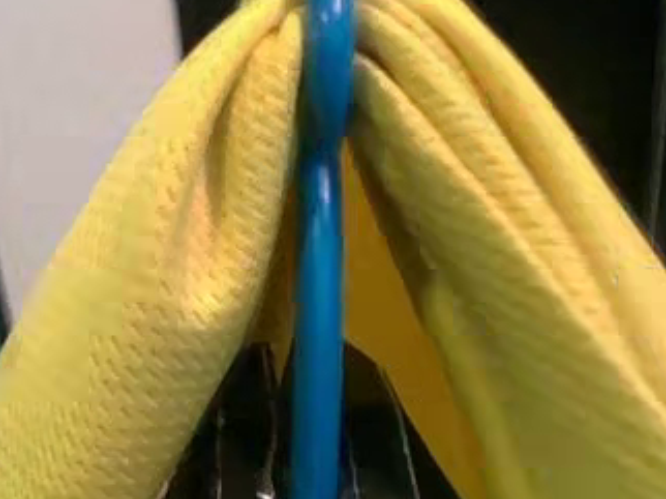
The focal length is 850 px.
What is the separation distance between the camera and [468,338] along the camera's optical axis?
0.275ft

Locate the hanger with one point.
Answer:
(321,152)

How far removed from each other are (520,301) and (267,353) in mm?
28

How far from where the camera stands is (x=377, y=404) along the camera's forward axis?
8.5 centimetres

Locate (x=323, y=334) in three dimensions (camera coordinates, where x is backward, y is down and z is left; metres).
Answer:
(-0.077, 0.008, 0.001)

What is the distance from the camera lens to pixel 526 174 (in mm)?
82

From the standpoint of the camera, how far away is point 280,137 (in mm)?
81

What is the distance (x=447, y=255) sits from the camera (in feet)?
0.27

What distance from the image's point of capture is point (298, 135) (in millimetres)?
84

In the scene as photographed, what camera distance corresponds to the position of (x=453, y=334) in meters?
0.09

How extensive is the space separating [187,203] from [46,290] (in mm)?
18

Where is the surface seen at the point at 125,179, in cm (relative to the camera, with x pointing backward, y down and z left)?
(-7.9, -0.7, 2.0)

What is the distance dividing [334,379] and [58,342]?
1.03 inches

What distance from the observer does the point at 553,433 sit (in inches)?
3.12
